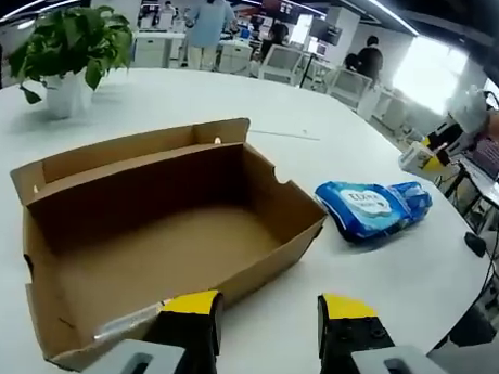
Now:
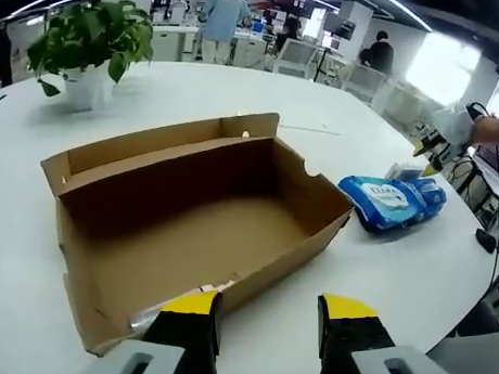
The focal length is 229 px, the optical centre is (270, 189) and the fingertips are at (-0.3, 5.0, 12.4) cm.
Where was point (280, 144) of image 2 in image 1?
[249, 150]
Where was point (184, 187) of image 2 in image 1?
[152, 195]
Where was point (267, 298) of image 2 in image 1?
[237, 310]
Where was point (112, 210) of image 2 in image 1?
[79, 220]
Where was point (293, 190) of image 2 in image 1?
[263, 197]
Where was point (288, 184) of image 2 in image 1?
[257, 191]
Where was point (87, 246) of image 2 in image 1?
[54, 256]
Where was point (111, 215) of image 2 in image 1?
[78, 224]
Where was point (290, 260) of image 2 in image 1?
[260, 270]
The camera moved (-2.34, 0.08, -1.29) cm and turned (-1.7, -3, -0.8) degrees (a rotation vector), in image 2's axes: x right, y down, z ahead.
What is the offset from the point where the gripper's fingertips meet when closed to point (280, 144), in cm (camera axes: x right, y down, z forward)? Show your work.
Match in image 1: (249, 150)
Lens distortion: small
Without the rotation = (249, 150) rotated by (1.7, 3, 0.8) degrees = (262, 143)
Shift in x = 262 - 280 = -18 px
Pixels from centre = 262 - 270 = -8 px
Depth = (focal length * move right - pixels from centre * move ahead) / shift = (229 * (-2.34) - (-8) * (-1.29)) / (-18) = (-535.86 - 10.32) / (-18) = -546.18 / (-18) = 30.3 cm
Right of the camera = (x - centre x) * depth / focal length = (280 - 270) * 30.3 / 229 = 1.3 cm
Down from the camera = (y - centre y) * depth / focal length = (144 - 189) * 30.3 / 229 = -6.0 cm
From the fingertips = (right, down, depth) - fingertips = (1.3, -6.0, 30.3) - (-0.3, 5.0, 12.4) = (1.6, -11.0, 17.9) cm
If I closed now, would that point be between the fingertips? no
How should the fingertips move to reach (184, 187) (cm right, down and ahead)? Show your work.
Match in image 1: (152, 195)
Lens distortion: too large to triangulate
Depth by eye: about 27.1 cm
Right of the camera: about -10.7 cm
Down from the camera: about -0.3 cm
From the fingertips = (right, down, depth) - fingertips = (-10.7, -0.3, 27.1) - (-0.3, 5.0, 12.4) = (-10.4, -5.3, 14.7) cm
If I closed now, would that point be between the fingertips? no
